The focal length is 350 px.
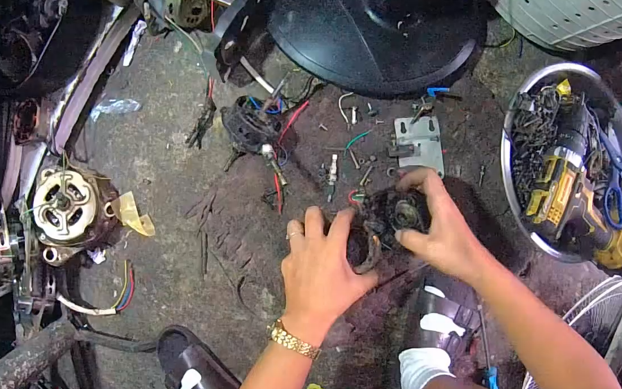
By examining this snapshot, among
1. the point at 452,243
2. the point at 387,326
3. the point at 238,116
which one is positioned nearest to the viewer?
the point at 452,243

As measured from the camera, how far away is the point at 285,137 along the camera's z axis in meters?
0.51

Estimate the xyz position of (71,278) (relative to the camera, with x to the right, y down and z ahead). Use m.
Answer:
(-0.482, 0.154, 0.564)

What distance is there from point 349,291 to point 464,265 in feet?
0.42

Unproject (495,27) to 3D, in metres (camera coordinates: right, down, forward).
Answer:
(0.298, -0.285, 0.471)

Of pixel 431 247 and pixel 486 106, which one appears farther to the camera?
pixel 486 106

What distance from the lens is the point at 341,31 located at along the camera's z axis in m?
0.43

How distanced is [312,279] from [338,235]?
57 millimetres

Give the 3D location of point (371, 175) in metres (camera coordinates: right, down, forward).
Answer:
(0.088, -0.028, 0.505)

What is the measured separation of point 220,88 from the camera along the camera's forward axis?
519 mm

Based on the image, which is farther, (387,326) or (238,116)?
(387,326)

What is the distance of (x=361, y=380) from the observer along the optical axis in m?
0.55

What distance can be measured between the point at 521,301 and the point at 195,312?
50.2 centimetres

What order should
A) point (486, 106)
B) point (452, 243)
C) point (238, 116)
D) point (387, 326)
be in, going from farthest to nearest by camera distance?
point (387, 326) > point (486, 106) > point (238, 116) > point (452, 243)

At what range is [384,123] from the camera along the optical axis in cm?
49.7

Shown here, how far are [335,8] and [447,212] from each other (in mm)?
306

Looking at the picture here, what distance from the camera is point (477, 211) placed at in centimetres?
49.9

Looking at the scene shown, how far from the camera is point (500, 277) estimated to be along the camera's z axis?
0.31 m

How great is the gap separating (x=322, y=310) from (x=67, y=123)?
519 mm

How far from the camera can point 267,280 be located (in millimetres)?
538

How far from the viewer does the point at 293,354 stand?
32.6 centimetres

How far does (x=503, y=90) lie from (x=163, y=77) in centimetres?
55.1

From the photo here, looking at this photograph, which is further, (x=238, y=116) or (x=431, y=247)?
(x=238, y=116)
